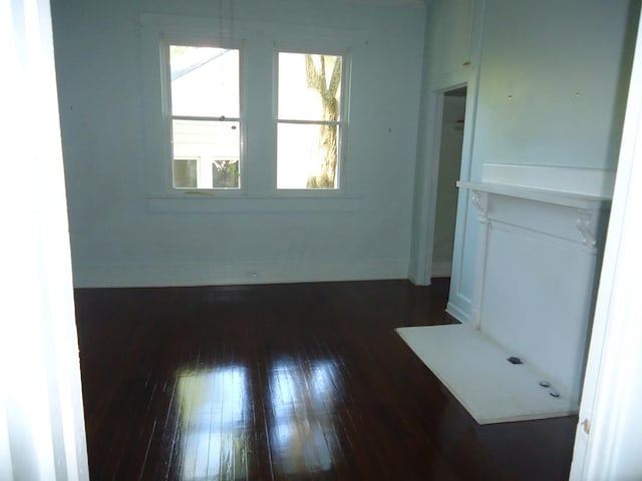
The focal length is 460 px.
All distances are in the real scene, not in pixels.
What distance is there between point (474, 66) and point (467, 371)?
2.41 m

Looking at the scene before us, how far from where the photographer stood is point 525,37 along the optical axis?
3131 mm

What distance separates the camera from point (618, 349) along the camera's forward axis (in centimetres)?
80

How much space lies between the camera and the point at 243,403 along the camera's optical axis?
103 inches

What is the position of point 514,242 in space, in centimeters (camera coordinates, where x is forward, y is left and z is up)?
(323, -136, -1)

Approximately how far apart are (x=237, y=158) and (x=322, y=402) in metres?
2.89

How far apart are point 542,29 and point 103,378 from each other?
11.7 feet

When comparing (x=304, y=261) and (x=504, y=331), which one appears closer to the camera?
(x=504, y=331)

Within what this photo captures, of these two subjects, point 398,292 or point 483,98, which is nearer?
point 483,98

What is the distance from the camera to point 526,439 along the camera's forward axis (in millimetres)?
2348

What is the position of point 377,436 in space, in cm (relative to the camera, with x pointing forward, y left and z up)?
(234, -29, -100)

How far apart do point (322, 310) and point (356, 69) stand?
2.50 m

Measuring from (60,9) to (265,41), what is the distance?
1.83 m

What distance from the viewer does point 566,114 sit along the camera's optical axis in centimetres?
275

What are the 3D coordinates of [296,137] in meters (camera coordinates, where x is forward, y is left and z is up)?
(4.84, 0.26, 1.09)

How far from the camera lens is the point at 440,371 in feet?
9.91

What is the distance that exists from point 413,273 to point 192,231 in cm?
244

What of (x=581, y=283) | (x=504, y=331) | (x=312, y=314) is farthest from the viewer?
(x=312, y=314)

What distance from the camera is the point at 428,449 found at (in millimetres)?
2250

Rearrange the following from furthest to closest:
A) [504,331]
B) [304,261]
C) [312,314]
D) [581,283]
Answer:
[304,261] > [312,314] > [504,331] > [581,283]

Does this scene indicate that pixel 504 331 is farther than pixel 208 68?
No

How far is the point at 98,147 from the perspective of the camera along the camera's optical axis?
4.42 m

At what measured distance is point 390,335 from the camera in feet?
12.0
